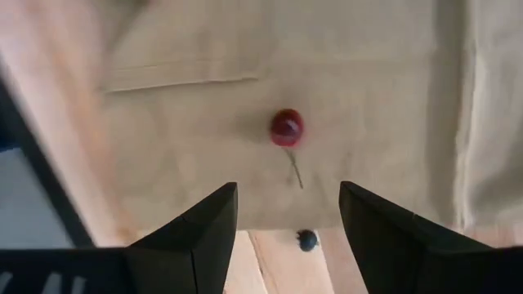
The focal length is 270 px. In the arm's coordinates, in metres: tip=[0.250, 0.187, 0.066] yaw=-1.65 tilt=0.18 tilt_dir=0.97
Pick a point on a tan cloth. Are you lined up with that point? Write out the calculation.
Tan cloth: pixel (355, 58)
Where the gripper would land: (299, 147)
Error right in the image ≈ 0.031 m
Error up in the image ≈ 0.057 m
Image right, in the arm's axes = (cos(yaw), sin(yaw)) = (cos(-1.65), sin(-1.65)) = (-0.079, -0.997)
Image up, in the arm's axes = (-sin(yaw), cos(yaw)) = (0.997, -0.079)
Move = error right * image right + error up * image up = 0.031 * (-0.079, -0.997) + 0.057 * (0.997, -0.079) = (0.054, -0.035) m
New position = tip + move = (0.250, 0.187) + (0.054, -0.035) = (0.304, 0.152) m
Length of the move = sqrt(0.054^2 + (-0.035)^2) = 0.064 m
Lined up (within 0.02 m)? 0.064 >= 0.02, so no
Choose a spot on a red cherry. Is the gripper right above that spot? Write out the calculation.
Red cherry: pixel (288, 121)
Where the gripper would land: (299, 147)
Error right in the image ≈ -0.007 m
Error up in the image ≈ 0.020 m
Image right, in the arm's axes = (cos(yaw), sin(yaw)) = (cos(-1.65), sin(-1.65)) = (-0.079, -0.997)
Image up, in the arm's axes = (-sin(yaw), cos(yaw)) = (0.997, -0.079)
Move = error right * image right + error up * image up = -0.007 * (-0.079, -0.997) + 0.020 * (0.997, -0.079) = (0.020, 0.005) m
New position = tip + move = (0.250, 0.187) + (0.020, 0.005) = (0.270, 0.192) m
Length of the move = sqrt(0.020^2 + 0.005^2) = 0.021 m
Lined up (within 0.02 m)? 0.021 >= 0.02, so no
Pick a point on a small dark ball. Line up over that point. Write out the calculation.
Small dark ball: pixel (307, 238)
Where the gripper would land: (299, 147)
Error right in the image ≈ 0.008 m
Error up in the image ≈ -0.069 m
Image right, in the arm's axes = (cos(yaw), sin(yaw)) = (cos(-1.65), sin(-1.65)) = (-0.079, -0.997)
Image up, in the arm's axes = (-sin(yaw), cos(yaw)) = (0.997, -0.079)
Move = error right * image right + error up * image up = 0.008 * (-0.079, -0.997) + (-0.069) * (0.997, -0.079) = (-0.069, -0.003) m
New position = tip + move = (0.250, 0.187) + (-0.069, -0.003) = (0.181, 0.184) m
Length of the move = sqrt((-0.069)^2 + (-0.003)^2) = 0.069 m
Lined up before the move (within 0.02 m)? 0.069 >= 0.02, so no
